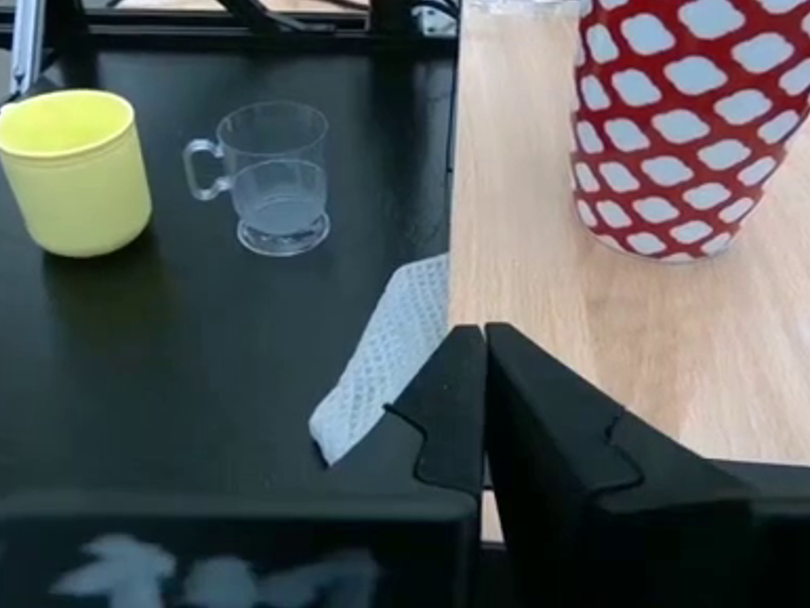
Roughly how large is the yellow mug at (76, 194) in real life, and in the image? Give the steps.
Actual size ≈ 11.7 cm
Opposite edges: (55, 91), (90, 257)
Size in pixels = √((90 − 55)² + (257 − 91)²) = 170 px
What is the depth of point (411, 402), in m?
0.07
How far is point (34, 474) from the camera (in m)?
0.34
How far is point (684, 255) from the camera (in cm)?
25.4
